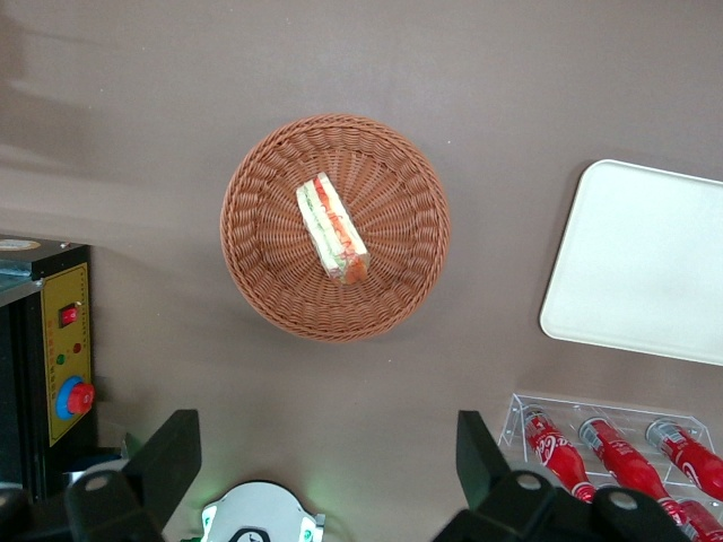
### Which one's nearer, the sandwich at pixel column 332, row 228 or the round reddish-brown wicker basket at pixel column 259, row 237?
The sandwich.

